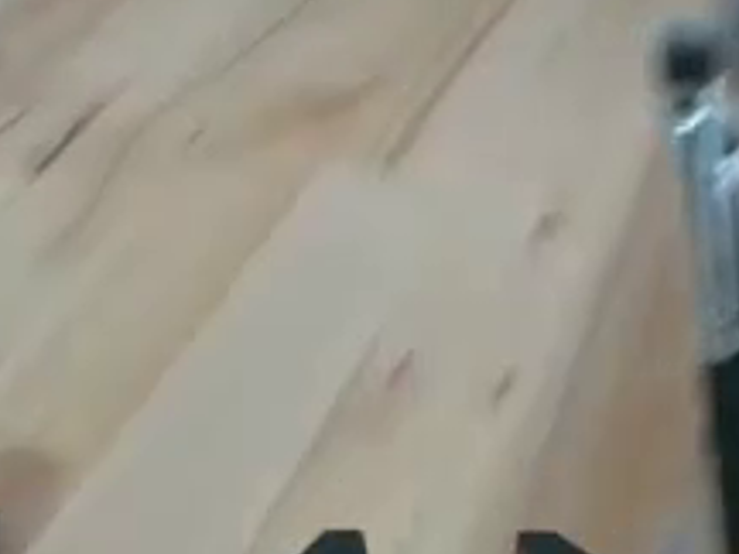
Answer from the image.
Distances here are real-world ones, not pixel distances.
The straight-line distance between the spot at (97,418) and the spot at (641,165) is 0.211 m.
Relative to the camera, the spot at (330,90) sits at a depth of 0.412 m.
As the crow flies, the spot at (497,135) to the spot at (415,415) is 0.141 m.
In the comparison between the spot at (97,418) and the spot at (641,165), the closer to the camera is the spot at (97,418).
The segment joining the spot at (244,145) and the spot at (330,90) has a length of 0.048 m.
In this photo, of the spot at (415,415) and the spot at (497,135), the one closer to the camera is the spot at (415,415).
